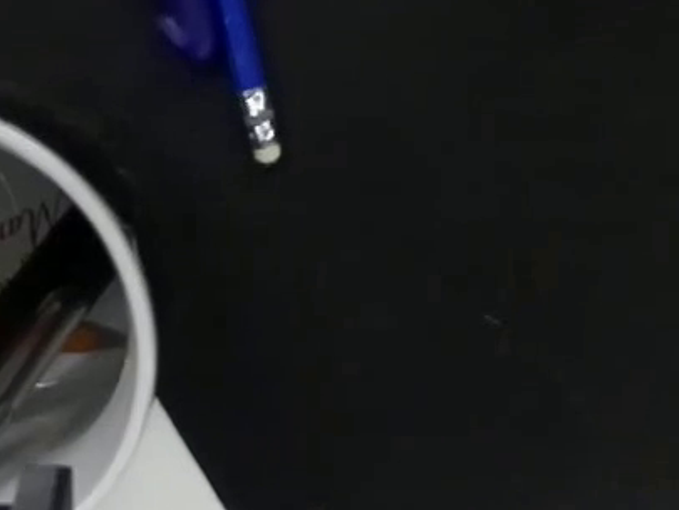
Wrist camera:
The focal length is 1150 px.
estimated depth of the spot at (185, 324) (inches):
11.8
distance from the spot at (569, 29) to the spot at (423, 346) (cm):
8.4
